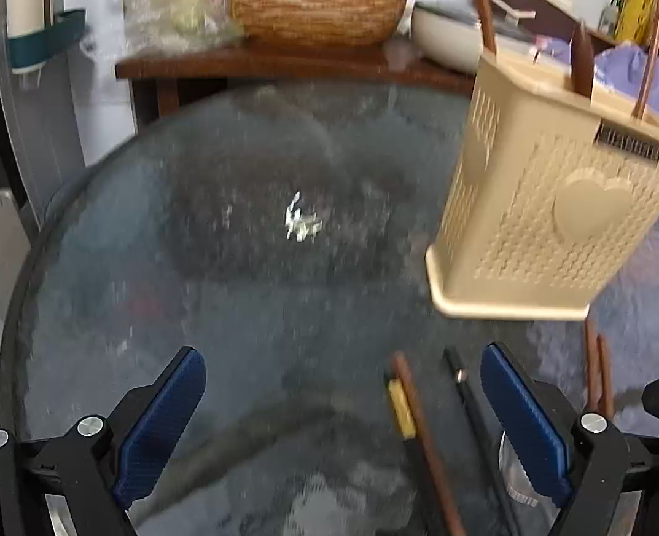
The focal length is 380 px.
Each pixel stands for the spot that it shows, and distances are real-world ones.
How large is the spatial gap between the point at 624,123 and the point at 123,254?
324mm

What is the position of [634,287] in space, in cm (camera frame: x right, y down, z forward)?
(29.4, 2.5, 27.7)

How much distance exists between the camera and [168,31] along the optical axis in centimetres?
60.2

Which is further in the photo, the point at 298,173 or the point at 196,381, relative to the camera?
the point at 298,173

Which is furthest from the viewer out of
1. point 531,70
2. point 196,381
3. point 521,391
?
point 531,70

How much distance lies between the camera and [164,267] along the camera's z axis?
24.7 centimetres

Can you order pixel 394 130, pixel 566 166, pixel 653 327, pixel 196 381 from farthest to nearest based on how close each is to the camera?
pixel 394 130 > pixel 653 327 > pixel 566 166 > pixel 196 381

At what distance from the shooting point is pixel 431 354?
22.0 cm

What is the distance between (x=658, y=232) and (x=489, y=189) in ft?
1.316

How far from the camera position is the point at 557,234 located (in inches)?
7.34

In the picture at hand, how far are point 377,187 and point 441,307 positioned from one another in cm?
14.4

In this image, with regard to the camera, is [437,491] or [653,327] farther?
[653,327]

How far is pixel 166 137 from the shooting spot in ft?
1.229

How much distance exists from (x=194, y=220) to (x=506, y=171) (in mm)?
228

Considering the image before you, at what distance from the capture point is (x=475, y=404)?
191 millimetres

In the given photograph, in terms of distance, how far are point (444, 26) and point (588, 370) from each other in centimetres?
66.0

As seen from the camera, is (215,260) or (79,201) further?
(79,201)

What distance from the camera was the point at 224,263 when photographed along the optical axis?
0.256 m

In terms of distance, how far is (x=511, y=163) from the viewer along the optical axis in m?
0.157

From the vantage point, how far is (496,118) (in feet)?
0.524

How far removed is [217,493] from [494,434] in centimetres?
14.8

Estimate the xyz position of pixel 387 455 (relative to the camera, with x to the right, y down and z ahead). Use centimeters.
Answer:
(2.9, 9.6, 17.5)

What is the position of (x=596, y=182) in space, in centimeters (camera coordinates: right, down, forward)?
(13.9, -4.2, 15.7)
